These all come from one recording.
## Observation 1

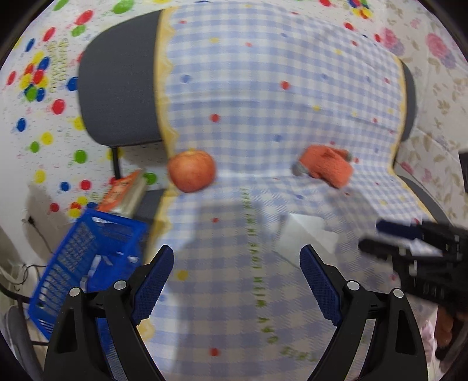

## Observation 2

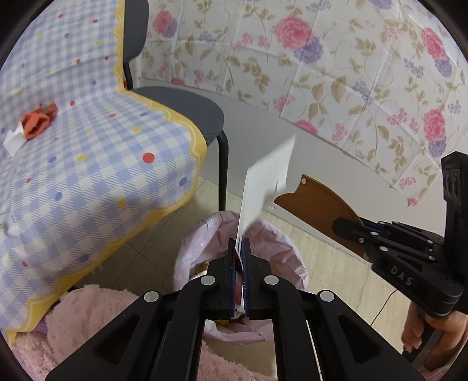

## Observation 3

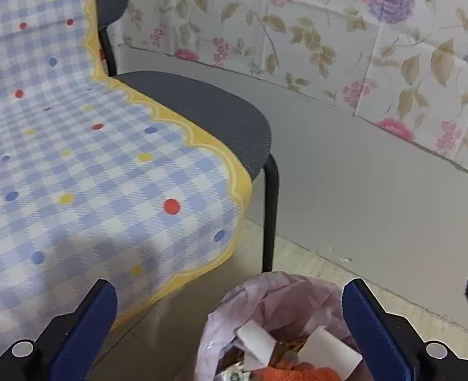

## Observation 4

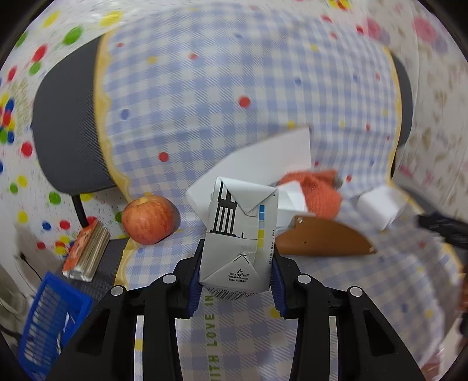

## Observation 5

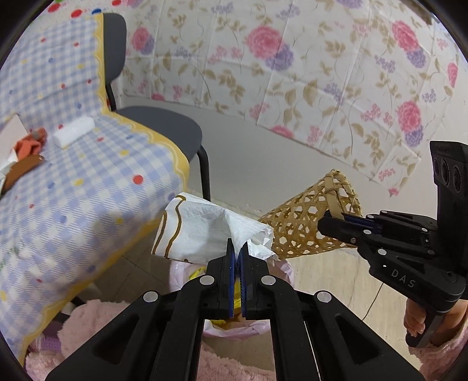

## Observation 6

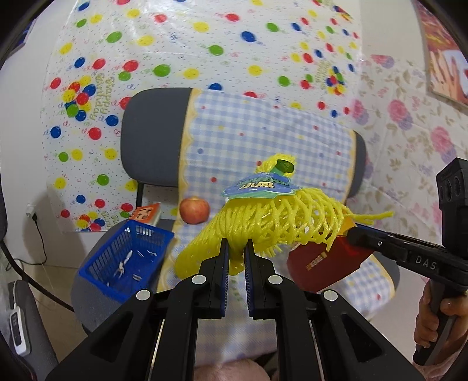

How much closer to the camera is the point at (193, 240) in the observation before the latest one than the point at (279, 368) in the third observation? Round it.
26cm
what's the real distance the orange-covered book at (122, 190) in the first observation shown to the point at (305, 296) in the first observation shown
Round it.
About 30cm
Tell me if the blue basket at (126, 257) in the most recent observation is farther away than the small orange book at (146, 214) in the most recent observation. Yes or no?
No
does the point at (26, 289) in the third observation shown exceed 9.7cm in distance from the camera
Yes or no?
Yes
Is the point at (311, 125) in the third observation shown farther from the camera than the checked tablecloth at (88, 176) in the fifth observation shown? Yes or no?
Yes
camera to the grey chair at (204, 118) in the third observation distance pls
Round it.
About 37cm
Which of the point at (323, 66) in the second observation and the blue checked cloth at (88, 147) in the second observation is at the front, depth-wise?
The blue checked cloth at (88, 147) in the second observation
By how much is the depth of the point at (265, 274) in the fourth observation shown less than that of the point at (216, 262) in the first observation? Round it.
11cm
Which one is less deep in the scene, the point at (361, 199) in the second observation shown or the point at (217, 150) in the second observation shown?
The point at (361, 199) in the second observation shown
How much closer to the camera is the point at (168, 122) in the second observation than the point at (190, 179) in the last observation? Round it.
24cm
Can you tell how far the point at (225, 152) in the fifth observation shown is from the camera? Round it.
About 66cm
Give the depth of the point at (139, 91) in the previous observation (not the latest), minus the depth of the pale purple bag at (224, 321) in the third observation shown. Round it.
20cm
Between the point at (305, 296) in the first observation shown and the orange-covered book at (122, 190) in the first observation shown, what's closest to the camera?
The point at (305, 296) in the first observation shown
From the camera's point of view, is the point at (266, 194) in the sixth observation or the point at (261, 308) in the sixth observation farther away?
The point at (266, 194) in the sixth observation
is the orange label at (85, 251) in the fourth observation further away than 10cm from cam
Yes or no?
Yes
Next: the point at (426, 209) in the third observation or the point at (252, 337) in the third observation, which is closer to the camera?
The point at (252, 337) in the third observation
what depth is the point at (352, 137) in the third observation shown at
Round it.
About 59cm
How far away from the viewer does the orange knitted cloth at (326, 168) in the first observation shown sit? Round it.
About 29cm
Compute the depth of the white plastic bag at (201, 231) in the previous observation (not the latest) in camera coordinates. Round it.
About 13cm
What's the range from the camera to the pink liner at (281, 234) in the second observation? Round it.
About 39cm
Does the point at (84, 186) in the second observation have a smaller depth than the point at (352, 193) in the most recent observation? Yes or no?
Yes
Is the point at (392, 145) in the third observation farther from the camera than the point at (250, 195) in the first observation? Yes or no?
Yes
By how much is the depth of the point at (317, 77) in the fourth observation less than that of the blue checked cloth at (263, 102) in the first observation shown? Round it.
5cm
